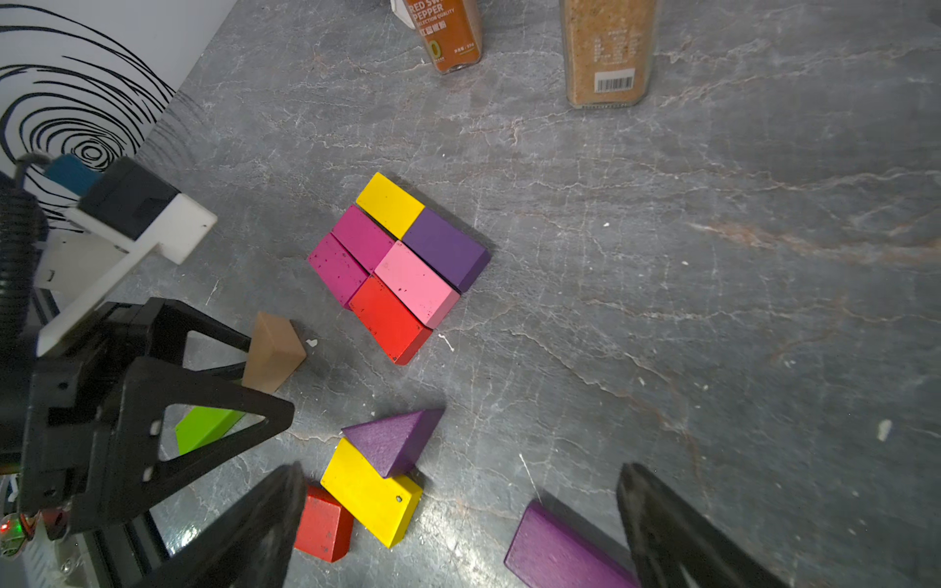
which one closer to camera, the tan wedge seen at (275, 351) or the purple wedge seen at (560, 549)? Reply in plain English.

Between the purple wedge seen at (560, 549) and the tan wedge seen at (275, 351), the nearer to the camera turns out to be the purple wedge.

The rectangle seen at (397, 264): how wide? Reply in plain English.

The breadth of the rectangle seen at (397, 264) is about 29 mm.

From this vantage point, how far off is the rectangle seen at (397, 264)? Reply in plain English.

As far as I can tell, the rectangle seen at (397, 264) is 235 mm from the camera.

